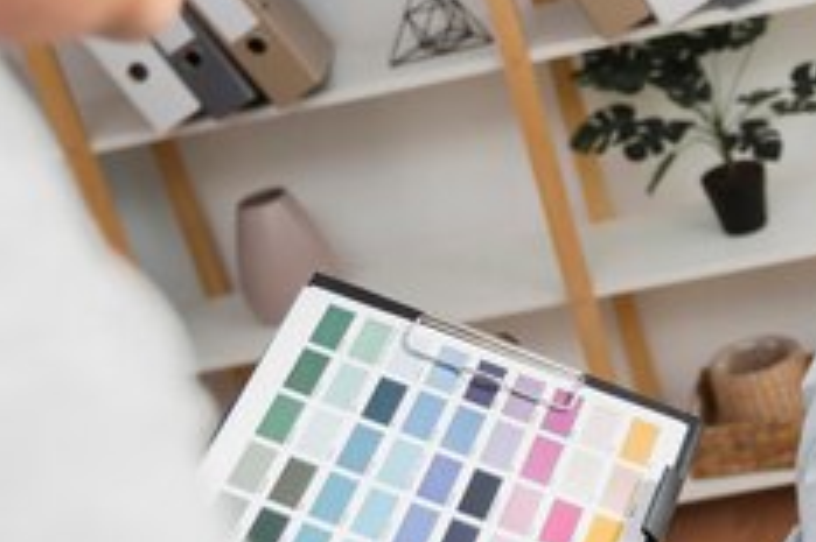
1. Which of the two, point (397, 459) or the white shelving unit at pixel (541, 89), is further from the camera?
the white shelving unit at pixel (541, 89)
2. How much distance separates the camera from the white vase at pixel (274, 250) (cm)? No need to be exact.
271 cm
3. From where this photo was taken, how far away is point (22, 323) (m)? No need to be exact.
0.87 m
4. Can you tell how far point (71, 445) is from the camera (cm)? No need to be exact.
88 cm
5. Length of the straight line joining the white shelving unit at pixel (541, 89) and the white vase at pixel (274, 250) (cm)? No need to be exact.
40 cm
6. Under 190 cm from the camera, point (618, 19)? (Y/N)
N
